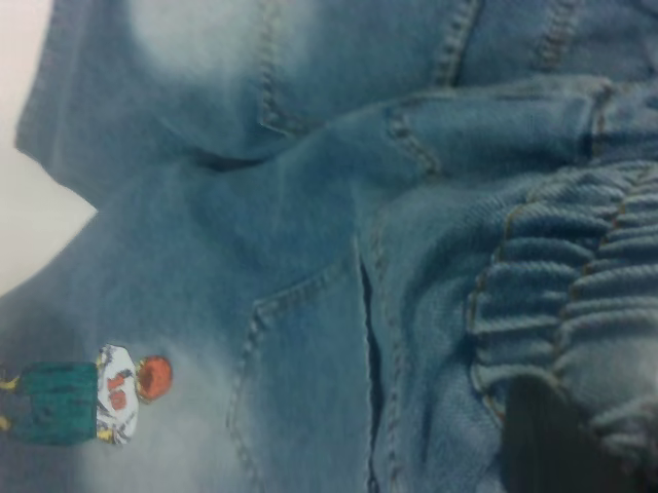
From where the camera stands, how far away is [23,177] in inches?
20.62

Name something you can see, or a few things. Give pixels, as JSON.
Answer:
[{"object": "waistband", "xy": [576, 308]}]

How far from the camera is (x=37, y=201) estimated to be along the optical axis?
512 millimetres
